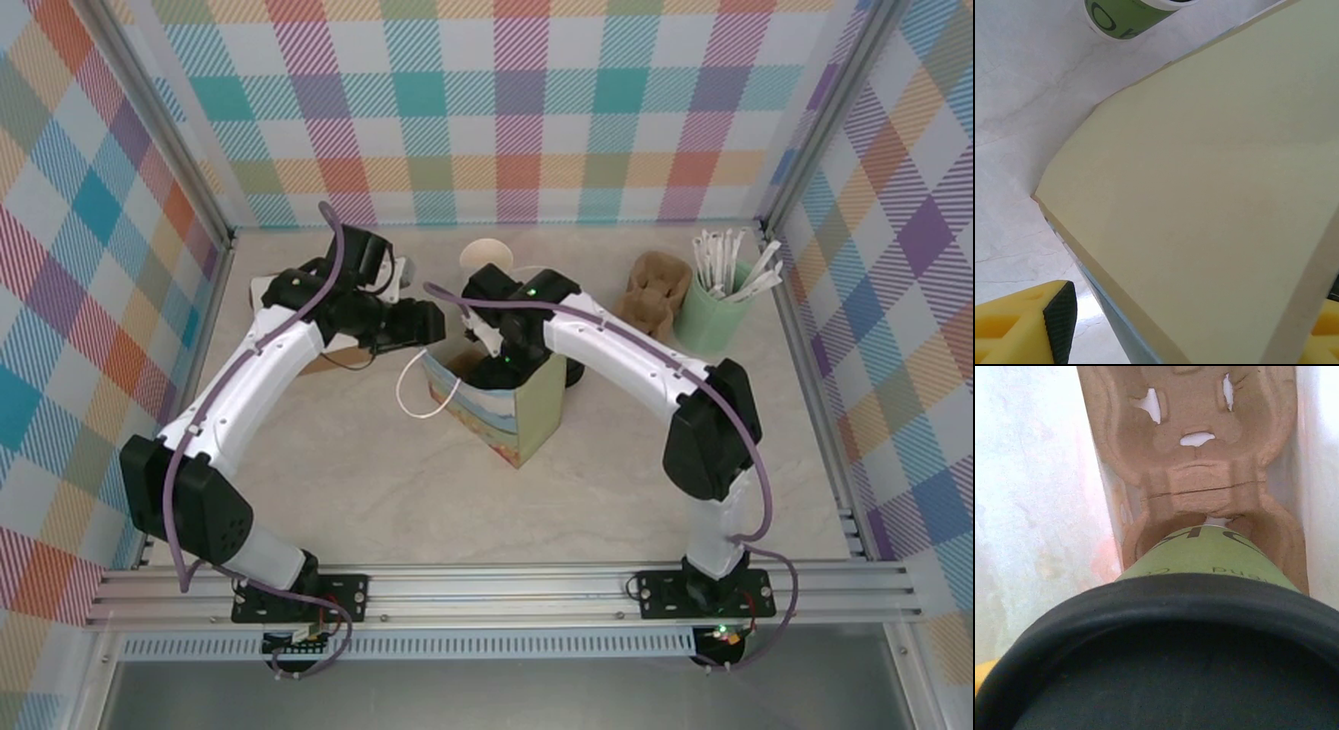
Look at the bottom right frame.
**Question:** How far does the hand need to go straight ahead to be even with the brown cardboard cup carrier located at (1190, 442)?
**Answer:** 13 cm

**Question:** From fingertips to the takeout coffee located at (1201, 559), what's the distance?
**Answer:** 3 cm

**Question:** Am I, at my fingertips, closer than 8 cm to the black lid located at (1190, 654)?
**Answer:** yes

